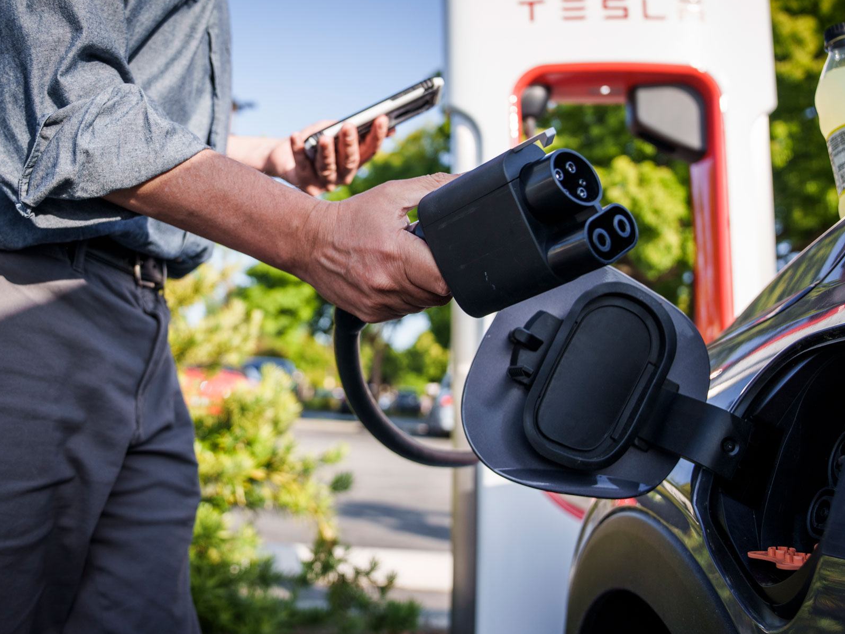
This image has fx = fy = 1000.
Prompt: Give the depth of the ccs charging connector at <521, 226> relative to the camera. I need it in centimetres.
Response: 61.6 centimetres.

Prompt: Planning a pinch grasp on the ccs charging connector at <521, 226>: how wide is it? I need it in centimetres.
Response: 8.9 centimetres.

